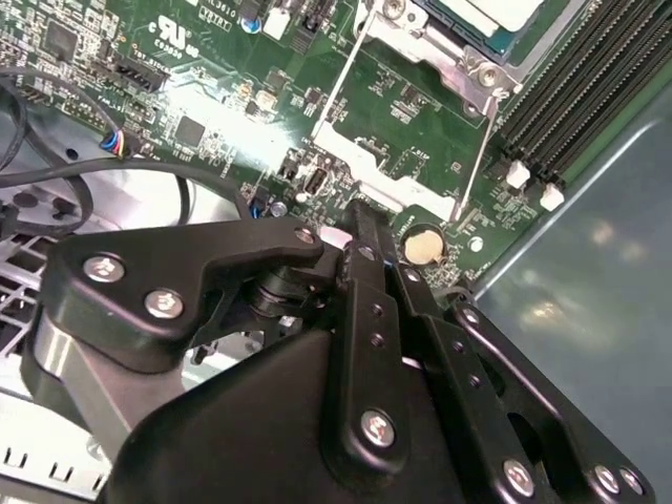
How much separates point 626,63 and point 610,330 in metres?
0.134

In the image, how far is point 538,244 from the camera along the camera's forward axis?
20.4cm

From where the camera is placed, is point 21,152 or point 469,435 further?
point 21,152

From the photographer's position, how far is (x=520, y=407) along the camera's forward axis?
0.327 feet

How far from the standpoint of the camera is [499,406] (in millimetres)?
81

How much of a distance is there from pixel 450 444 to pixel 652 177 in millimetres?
156

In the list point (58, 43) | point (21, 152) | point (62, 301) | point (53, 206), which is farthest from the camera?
point (53, 206)

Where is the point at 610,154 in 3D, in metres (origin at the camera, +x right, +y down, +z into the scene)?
(0.125, -0.043, 0.186)

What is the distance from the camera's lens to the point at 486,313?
0.216 metres

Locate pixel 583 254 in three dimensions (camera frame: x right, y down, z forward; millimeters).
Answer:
(118, 2, 195)

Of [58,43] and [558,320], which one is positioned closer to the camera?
[58,43]

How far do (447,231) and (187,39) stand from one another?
0.148 m

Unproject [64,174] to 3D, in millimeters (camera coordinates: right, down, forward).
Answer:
(-119, -33, 181)

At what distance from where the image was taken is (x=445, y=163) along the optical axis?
19.5cm

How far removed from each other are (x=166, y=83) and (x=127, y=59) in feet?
0.057

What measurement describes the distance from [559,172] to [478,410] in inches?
5.99

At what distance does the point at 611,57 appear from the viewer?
0.553ft

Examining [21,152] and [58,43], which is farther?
[21,152]

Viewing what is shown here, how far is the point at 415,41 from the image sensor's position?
162 millimetres

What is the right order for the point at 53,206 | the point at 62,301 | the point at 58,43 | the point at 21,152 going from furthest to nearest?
1. the point at 53,206
2. the point at 21,152
3. the point at 58,43
4. the point at 62,301

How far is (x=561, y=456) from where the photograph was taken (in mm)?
86

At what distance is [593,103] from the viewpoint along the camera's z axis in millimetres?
177
